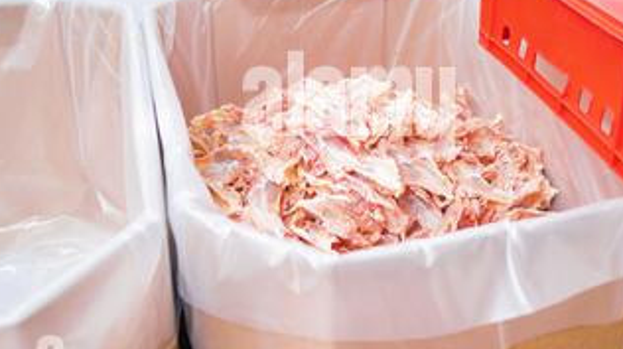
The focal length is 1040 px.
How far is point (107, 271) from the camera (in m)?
1.62
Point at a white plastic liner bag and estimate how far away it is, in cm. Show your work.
Position in the image: (387, 275)
Opposite edges: (150, 69), (620, 318)
Apparent span = sqrt((620 - 150)^2 + (318 - 69)^2) = 532 px
Real span: about 92.0 cm
Depth = focal length * real span / apparent span = 1040 * 92.0 / 532 = 179.8 cm
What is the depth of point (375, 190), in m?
2.15
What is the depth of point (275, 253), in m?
1.65
